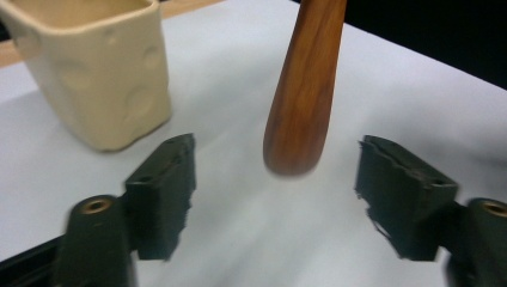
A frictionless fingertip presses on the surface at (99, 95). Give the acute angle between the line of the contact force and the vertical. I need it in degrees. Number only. 88
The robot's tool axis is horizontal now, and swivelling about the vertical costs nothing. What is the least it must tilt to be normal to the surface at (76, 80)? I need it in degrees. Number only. 7
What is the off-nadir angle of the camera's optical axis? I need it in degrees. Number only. 42
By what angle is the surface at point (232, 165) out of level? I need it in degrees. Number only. 0
